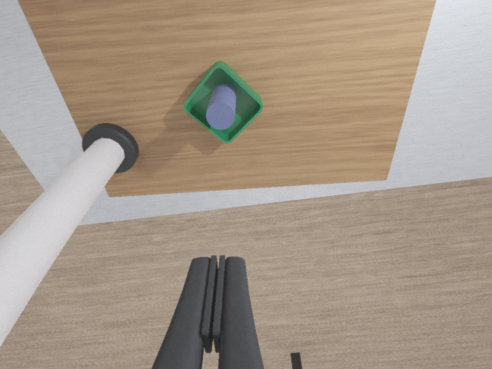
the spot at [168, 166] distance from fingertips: 43.1 centimeters.
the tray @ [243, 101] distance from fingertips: 37.0 centimeters.
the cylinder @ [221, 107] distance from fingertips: 27.8 centimeters.
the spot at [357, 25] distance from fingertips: 40.6 centimeters.
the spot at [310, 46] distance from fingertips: 38.3 centimeters.
